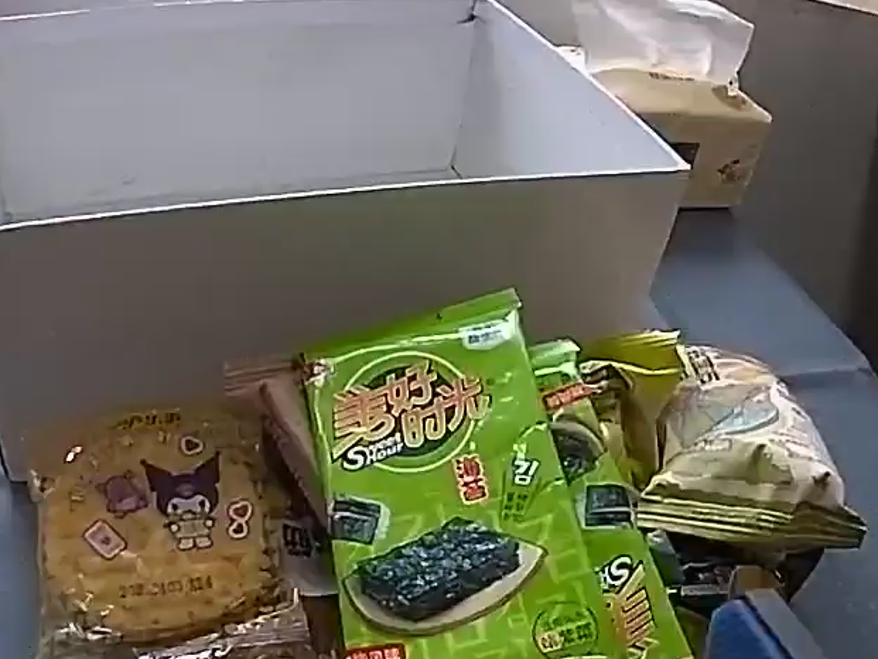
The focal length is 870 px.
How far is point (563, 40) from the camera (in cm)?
59.3
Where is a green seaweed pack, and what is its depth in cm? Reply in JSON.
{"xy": [478, 627], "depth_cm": 22.4}
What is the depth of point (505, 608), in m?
0.23
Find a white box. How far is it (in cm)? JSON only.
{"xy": [132, 231], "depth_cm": 27.0}
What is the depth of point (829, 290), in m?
0.85
